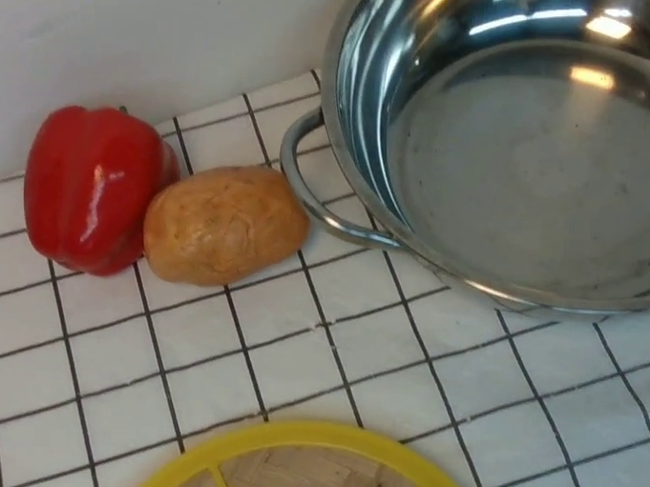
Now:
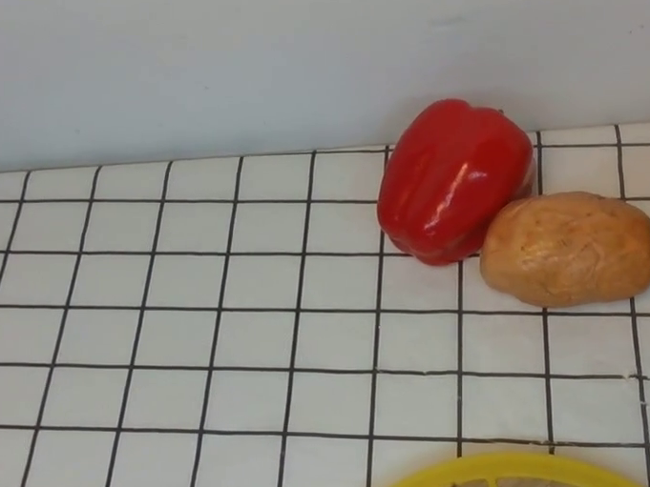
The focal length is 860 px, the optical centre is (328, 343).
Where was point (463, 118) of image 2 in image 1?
[82, 124]
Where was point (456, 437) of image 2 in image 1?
[176, 436]
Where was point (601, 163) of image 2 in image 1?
[241, 133]
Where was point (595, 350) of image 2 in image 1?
[280, 311]
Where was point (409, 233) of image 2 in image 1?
[68, 251]
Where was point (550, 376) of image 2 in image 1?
[247, 349]
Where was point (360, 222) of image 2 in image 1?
[24, 252]
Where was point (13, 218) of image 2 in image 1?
out of view
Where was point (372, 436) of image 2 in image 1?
[93, 463]
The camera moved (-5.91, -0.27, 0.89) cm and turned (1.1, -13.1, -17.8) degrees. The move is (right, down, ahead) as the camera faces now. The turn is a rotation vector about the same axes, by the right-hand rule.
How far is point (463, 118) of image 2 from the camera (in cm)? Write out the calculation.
Same point in image 1: (82, 124)
Lens distortion: small
Corrected for the turn = (82, 124) rotated by (-1.1, 13.1, 17.8) degrees = (355, 115)
Disparity in x = 355 - 463 = -108 px
Pixels from centre = 355 - 328 = 27 px
Depth = (focal length * move right - pixels from centre * move ahead) / disparity = (860 * (-5.91) - 27 * 0.89) / (-108) = (-5082.6 - 24.03) / (-108) = -5106.63 / (-108) = 47.3 cm
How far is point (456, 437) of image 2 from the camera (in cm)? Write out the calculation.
Same point in image 1: (176, 436)
Lens distortion: small
Corrected for the turn = (176, 436) rotated by (-1.1, 13.1, 17.8) degrees = (348, 431)
Disparity in x = 348 - 456 = -108 px
Pixels from centre = 348 - 328 = 20 px
Depth = (focal length * move right - pixels from centre * move ahead) / disparity = (860 * (-5.91) - 20 * 0.89) / (-108) = (-5082.6 - 17.8) / (-108) = -5100.4 / (-108) = 47.2 cm
